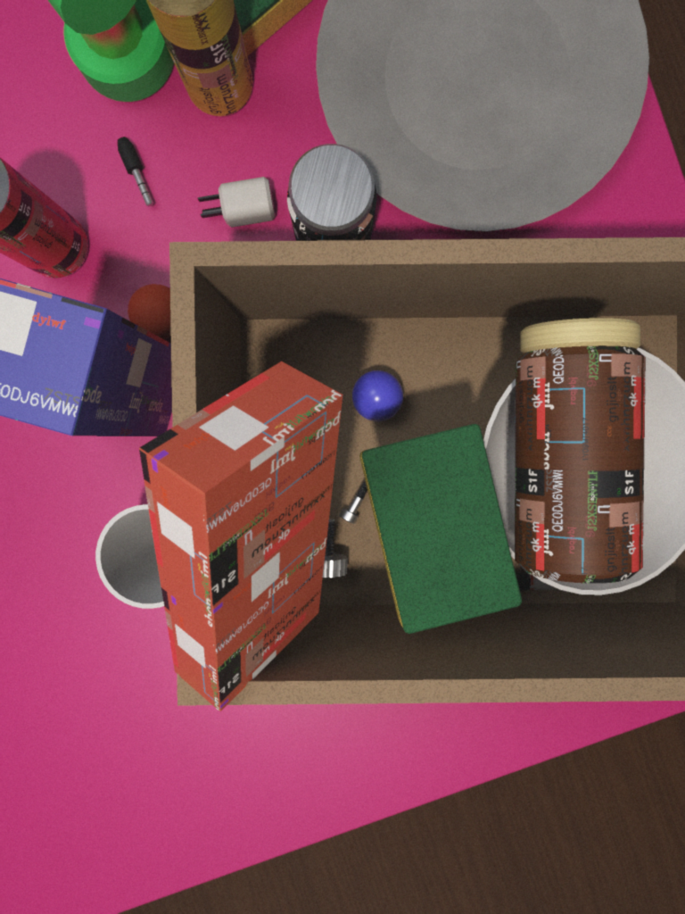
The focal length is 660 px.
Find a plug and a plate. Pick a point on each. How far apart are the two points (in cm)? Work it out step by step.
Plug: pixel (134, 166), depth ≈ 52.0 cm
Plate: pixel (483, 101), depth ≈ 52.7 cm
Gap across the image ≈ 28.3 cm
Depth gap = 52.7 − 52.0 = 0.7 cm
Total distance = √(gap across the image² + depth gap²) = √(28.3² + 0.7²) = 28.3 cm
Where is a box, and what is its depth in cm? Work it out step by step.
Pixel: (80, 367)
Edge pixels: (61, 432), (97, 306)
Size in the image = √((97 − 61)² + (432 − 306)²) = 131 px
Physical size ≈ 6.9 cm
Depth = focal length × physical size / size in the image = 660 × 6.9 / 131 = 34.8 cm
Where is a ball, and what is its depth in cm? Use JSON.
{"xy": [152, 309], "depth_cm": 49.4}
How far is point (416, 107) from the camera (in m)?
0.527
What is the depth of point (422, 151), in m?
0.528
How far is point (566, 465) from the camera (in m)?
0.367
